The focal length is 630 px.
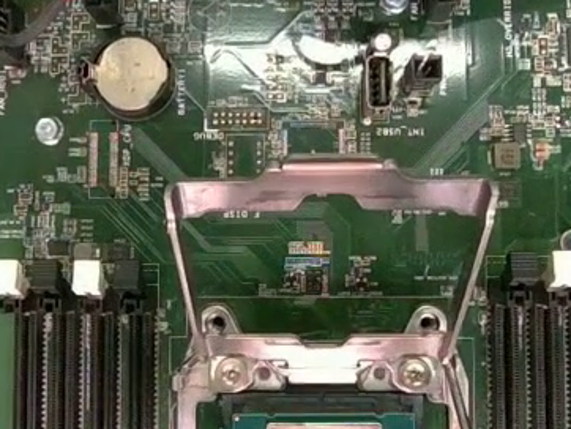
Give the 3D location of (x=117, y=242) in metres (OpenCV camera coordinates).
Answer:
(-0.045, 0.008, 0.168)

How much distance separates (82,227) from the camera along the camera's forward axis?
0.554ft

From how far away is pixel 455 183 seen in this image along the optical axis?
0.375 ft

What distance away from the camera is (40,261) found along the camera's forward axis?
151 millimetres

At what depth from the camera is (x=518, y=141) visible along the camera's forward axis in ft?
0.55

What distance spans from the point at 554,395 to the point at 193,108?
0.12 m

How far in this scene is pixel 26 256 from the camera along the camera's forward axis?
0.553 feet

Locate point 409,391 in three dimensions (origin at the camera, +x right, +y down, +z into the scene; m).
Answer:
(0.031, 0.045, 0.157)

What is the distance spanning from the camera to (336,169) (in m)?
0.11

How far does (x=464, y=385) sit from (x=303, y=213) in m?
0.06

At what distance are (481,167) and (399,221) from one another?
2.6 cm

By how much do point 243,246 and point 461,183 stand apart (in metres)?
0.07

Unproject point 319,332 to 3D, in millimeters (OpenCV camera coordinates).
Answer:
(9, 31, 164)

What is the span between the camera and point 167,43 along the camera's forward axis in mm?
173

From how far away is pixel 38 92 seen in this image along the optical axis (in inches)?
6.79

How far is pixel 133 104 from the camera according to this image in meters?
0.17

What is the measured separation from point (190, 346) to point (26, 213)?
58 mm

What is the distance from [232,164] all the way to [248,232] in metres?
0.02
